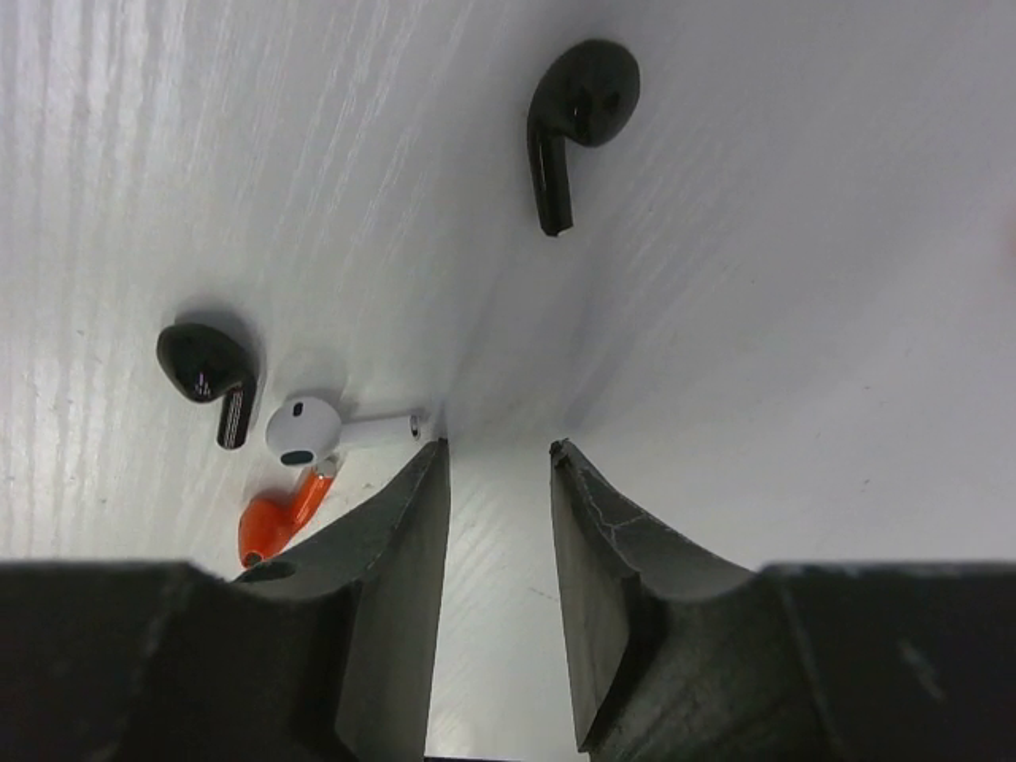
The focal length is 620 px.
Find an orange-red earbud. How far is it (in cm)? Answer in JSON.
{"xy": [270, 524], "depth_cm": 14.9}
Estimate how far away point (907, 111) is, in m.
0.111
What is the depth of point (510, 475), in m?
0.160
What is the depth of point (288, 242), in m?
0.112
